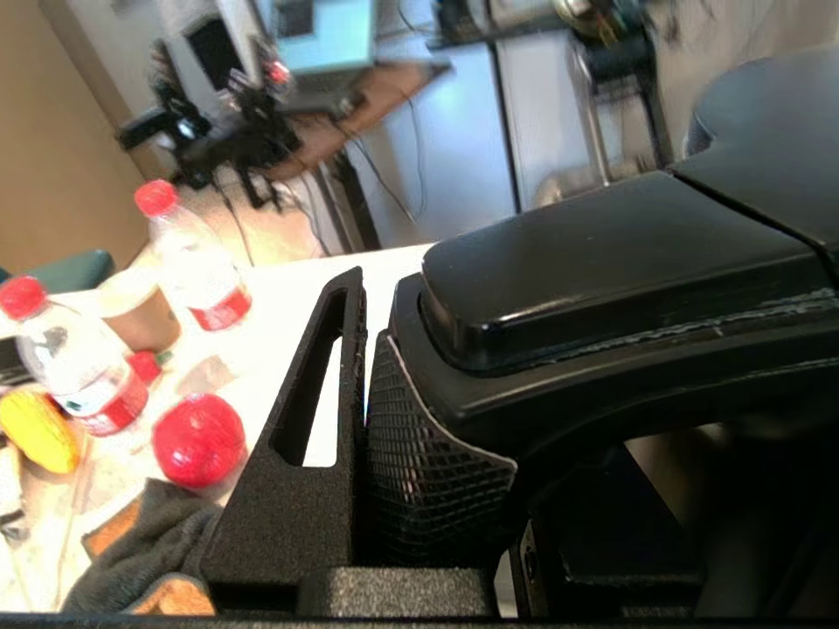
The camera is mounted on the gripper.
The estimated width of the red ball at (200, 433) is 7.5 centimeters.
From where the picture was taken, the dark cloth is about 43.6 centimeters away.
